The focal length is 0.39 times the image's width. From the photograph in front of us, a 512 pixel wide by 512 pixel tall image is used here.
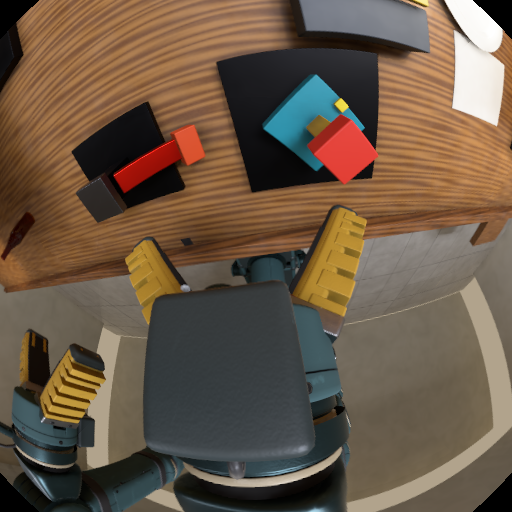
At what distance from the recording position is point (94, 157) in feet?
0.865

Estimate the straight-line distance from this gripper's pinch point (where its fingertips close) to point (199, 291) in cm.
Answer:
9.0

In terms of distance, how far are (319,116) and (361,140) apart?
0.096 m

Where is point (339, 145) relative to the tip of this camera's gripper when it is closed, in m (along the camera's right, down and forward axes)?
(0.087, -0.090, 0.028)

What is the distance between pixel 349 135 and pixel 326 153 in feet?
0.096

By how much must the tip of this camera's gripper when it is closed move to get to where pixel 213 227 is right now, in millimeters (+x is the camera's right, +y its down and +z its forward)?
(-86, -51, 313)

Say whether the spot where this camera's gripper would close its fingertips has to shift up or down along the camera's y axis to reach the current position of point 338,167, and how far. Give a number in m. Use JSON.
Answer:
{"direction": "up", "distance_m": 0.075}

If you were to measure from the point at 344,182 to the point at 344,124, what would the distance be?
63 mm

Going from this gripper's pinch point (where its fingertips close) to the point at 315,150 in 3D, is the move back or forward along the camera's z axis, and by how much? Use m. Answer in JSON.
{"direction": "forward", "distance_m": 0.037}

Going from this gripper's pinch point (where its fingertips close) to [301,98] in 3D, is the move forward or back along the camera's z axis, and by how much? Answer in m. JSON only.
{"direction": "forward", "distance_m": 0.076}

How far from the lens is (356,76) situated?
18.7 centimetres

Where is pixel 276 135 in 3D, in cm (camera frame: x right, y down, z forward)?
(2.9, -17.0, 24.9)

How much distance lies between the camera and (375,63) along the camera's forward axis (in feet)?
0.534

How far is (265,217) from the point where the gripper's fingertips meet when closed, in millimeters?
306

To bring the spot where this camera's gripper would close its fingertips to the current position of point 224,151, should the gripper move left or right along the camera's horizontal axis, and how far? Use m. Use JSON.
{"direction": "left", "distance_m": 0.044}

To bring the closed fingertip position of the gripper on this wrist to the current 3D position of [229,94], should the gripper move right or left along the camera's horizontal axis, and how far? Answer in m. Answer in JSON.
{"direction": "left", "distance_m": 0.029}

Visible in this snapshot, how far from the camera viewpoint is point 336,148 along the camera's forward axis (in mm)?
161

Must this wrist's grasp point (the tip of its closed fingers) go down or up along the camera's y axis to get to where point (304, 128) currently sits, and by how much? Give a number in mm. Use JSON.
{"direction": "up", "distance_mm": 167}

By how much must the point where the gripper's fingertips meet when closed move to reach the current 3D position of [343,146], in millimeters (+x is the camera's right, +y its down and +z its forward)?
(91, -90, 29)

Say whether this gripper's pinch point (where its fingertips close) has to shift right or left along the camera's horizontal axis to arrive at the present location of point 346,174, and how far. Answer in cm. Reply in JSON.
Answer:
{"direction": "right", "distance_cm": 10.2}
